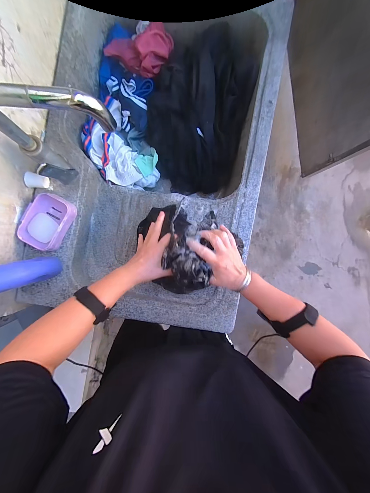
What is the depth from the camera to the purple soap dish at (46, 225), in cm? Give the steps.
Opposite edges: (60, 197), (32, 247)
Real size across the line of sight: about 13.5 cm
Apparent size = sqrt((60 - 32)^2 + (247 - 197)^2) = 57 px
Focal length: about 200 px
Distance = focal length * real size / apparent size = 200 * 13.5 / 57 = 47.4 cm
